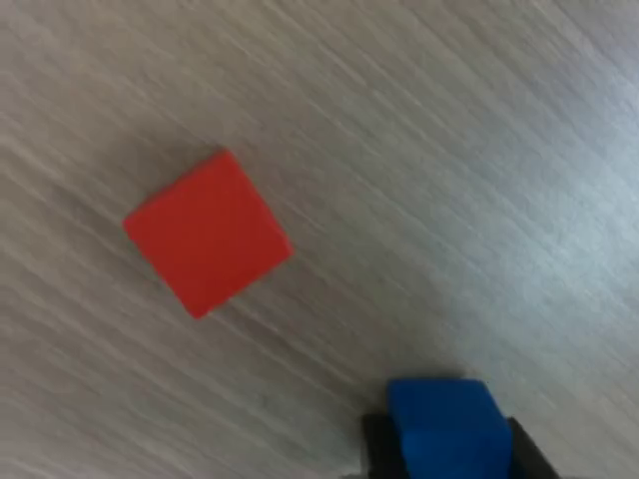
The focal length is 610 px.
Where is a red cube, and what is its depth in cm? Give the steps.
Pixel: (207, 232)
Opposite edges: (157, 270), (262, 198)
Size in pixels = √((262 - 157)² + (270 - 198)²) = 127 px
Physical size ≈ 2.5 cm
Depth = focal length × physical size / size in pixels = 610 × 2.5 / 127 = 12.0 cm
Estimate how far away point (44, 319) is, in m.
0.147
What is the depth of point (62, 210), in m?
0.141
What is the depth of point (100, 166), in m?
0.140
